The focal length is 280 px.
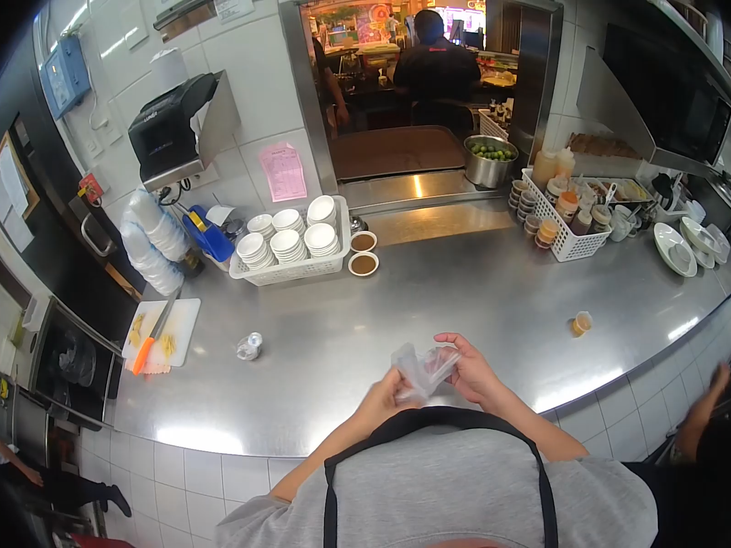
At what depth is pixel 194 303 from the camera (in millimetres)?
701

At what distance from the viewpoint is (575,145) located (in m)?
0.63

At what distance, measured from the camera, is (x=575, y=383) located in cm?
43.9

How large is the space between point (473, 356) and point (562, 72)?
76.6cm

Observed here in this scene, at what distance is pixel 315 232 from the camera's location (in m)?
0.66

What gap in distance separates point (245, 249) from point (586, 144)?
1.06m

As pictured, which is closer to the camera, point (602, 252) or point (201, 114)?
point (201, 114)

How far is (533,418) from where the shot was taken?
0.997 feet

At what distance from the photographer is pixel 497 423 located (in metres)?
0.32

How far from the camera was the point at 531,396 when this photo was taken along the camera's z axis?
460 millimetres

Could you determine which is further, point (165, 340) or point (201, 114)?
point (165, 340)

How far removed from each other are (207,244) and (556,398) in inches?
34.44

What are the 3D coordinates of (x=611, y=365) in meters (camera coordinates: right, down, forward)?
(0.559, 0.209, 0.431)

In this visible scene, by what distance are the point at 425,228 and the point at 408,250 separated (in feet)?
0.38

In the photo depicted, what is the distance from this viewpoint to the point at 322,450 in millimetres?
324

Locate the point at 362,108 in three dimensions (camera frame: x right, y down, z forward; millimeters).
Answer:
(-39, -1254, 1860)

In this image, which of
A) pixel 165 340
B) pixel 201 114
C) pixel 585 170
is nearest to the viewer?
pixel 201 114

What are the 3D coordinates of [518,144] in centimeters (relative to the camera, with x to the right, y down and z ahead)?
(48.1, -42.0, 73.2)

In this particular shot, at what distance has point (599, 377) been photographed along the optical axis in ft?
1.39

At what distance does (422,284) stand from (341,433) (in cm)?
39.6

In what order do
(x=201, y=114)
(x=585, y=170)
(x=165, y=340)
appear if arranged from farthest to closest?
(x=585, y=170) → (x=165, y=340) → (x=201, y=114)

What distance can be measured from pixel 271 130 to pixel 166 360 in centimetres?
65.2
